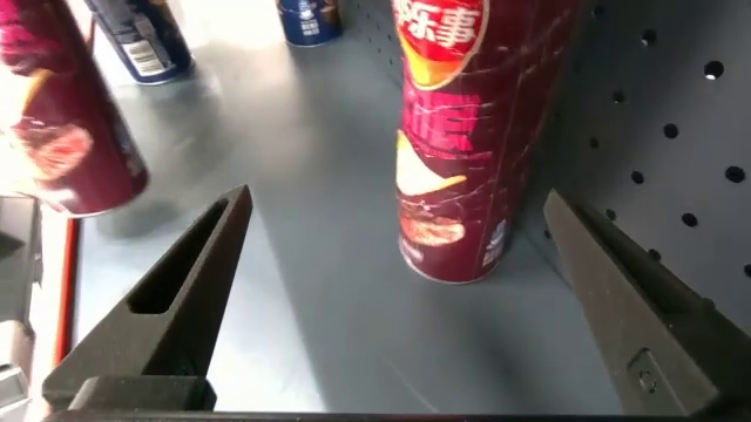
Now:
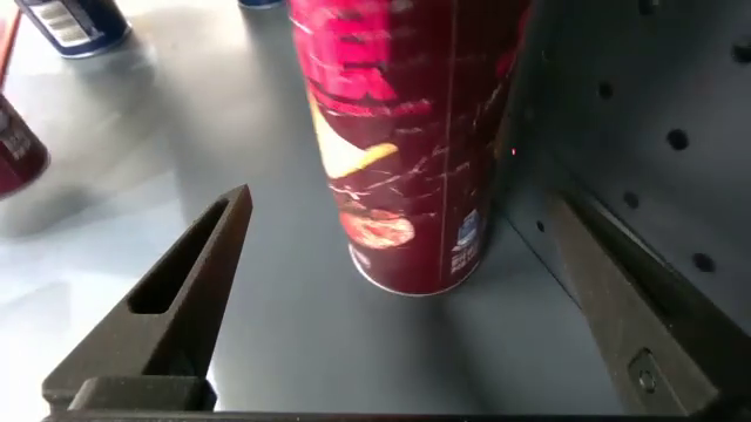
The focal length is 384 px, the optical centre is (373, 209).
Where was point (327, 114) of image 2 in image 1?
[423, 155]
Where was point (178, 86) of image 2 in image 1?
[243, 112]
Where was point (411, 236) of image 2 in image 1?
[461, 236]
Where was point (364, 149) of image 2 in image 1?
[445, 178]
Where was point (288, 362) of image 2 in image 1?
[358, 332]
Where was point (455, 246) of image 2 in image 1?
[489, 245]
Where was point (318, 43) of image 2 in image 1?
[431, 119]
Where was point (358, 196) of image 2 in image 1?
[429, 207]
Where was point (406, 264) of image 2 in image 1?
[452, 257]
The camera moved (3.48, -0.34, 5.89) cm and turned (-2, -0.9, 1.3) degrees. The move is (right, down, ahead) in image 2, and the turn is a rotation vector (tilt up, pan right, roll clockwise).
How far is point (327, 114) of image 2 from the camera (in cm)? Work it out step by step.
In image 1: (423, 155)
Lens distortion: small
Corrected for the turn = (423, 155) rotated by (2, 0.9, -1.3) degrees = (428, 140)
Parallax in x = 428 - 327 = 101 px
Pixels from centre = 428 - 373 = 55 px
Depth = (focal length × move right - pixels from centre × move ahead) / parallax = (384 × 3.48 - 55 × 5.89) / 101 = (1336.32 - 323.95) / 101 = 1012.37 / 101 = 10.0 cm
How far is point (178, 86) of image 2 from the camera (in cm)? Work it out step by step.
In image 1: (243, 112)
Lens distortion: small
Corrected for the turn = (243, 112) rotated by (2, 0.9, -1.3) degrees = (246, 101)
Parallax in x = 246 - 178 = 68 px
Pixels from centre = 246 - 373 = -127 px
Depth = (focal length × move right - pixels from centre × move ahead) / parallax = (384 × 3.48 - (-127) × 5.89) / 68 = (1336.32 - (-748.03)) / 68 = 2084.35 / 68 = 30.7 cm
